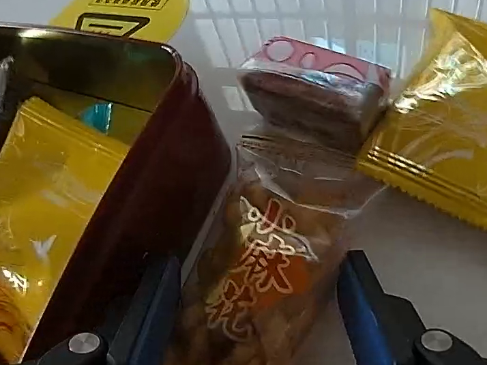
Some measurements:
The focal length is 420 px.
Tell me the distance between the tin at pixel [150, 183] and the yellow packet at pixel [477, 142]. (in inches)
The distance is about 3.9 in.

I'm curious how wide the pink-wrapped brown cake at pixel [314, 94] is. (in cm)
Close to 2.8 cm.

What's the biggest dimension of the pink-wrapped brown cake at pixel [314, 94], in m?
Around 0.049 m, longest side.

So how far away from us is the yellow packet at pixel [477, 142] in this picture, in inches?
Close to 4.7 in.

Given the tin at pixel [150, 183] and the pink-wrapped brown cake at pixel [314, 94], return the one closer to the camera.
The nearer one is the tin.

